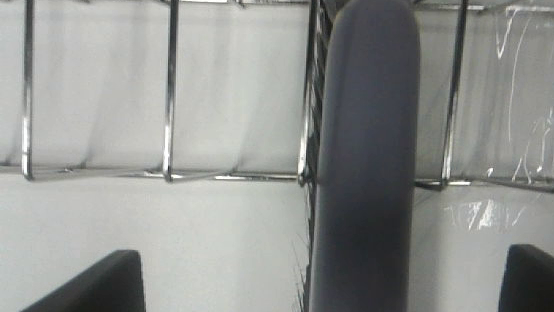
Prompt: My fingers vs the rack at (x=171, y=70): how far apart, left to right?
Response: Left: 7.0 centimetres.

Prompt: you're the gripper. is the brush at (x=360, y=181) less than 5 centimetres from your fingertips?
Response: Yes.

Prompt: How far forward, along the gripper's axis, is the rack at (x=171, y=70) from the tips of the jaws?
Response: 14.4 centimetres.

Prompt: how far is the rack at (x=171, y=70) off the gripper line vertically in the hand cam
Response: Up: 2.2 centimetres.

